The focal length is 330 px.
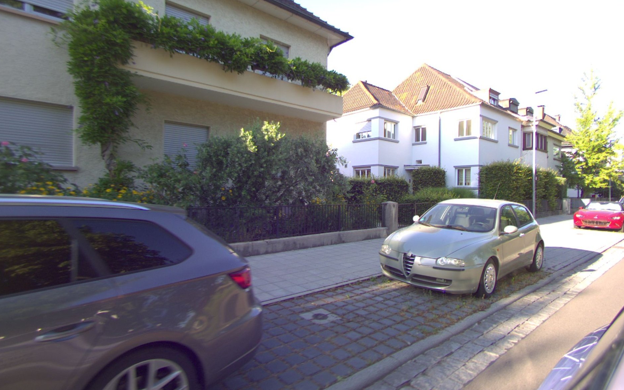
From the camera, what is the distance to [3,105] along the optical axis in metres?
6.72

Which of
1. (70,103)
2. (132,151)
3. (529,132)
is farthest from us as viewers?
(529,132)

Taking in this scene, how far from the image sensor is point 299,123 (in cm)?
1168

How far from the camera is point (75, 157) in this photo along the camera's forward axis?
24.3 feet

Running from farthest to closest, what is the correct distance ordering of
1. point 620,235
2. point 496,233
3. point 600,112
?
point 600,112 > point 620,235 > point 496,233

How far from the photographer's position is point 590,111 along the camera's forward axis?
32.1 metres

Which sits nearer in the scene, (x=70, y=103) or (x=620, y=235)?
(x=70, y=103)

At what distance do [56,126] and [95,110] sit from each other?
133 cm

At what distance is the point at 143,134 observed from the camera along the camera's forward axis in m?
8.43

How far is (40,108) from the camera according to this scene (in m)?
7.09

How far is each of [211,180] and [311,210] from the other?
8.99 feet

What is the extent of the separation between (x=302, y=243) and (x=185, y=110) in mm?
4826

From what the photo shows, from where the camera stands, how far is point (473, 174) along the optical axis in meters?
21.3

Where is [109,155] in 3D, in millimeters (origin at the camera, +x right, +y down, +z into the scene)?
(-4443, -827, 7211)

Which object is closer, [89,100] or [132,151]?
[89,100]

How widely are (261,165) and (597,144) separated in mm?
36551

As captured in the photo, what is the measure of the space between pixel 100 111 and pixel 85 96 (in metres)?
0.43

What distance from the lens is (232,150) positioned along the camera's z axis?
23.4 feet

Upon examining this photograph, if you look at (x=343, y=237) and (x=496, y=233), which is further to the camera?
(x=343, y=237)

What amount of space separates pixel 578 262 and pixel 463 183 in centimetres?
1528

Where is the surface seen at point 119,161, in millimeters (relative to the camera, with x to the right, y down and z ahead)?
(-4308, -722, 7375)

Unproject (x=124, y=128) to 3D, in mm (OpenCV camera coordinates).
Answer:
(-4548, -1544, 7970)

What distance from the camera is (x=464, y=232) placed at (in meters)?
5.26
